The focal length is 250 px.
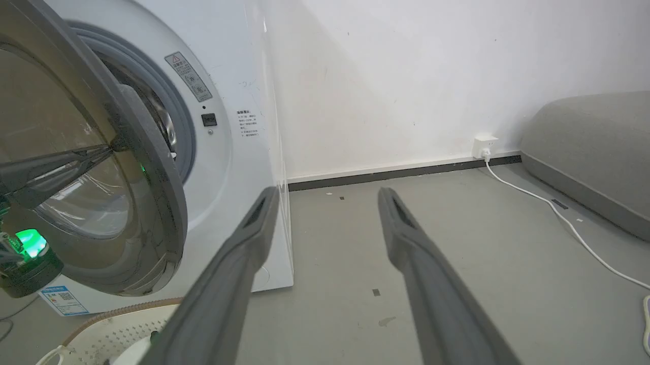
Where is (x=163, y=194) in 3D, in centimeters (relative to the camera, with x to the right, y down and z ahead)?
(-17.3, 1.4, 26.6)

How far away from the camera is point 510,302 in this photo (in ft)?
1.982

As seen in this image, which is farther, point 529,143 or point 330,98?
point 529,143

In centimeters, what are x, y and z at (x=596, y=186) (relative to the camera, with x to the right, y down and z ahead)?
(91.4, 1.7, 79.5)

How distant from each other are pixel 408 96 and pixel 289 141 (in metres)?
0.501

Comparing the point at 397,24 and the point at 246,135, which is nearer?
the point at 246,135

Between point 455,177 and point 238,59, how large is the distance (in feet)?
3.460

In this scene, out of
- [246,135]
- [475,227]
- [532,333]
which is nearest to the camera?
[246,135]

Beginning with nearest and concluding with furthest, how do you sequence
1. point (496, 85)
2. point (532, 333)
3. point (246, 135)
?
point (246, 135), point (532, 333), point (496, 85)

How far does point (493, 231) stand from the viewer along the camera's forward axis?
82.2 cm

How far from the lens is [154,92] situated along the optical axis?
407 mm

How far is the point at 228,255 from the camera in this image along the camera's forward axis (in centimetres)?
7.7

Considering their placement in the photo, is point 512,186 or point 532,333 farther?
point 512,186

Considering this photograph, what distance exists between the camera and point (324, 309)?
62.9cm

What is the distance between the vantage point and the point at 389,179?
3.735 ft

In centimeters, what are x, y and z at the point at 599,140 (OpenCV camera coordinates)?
(88.7, -13.3, 75.9)

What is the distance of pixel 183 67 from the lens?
1.282ft

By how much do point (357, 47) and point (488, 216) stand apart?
0.759m

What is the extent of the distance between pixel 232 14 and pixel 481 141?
1.126 metres

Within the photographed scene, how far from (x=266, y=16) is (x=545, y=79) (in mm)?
1139

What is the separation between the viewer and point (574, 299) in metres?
0.593

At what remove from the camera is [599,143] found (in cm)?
76.1

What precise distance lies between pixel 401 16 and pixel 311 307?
0.957 metres
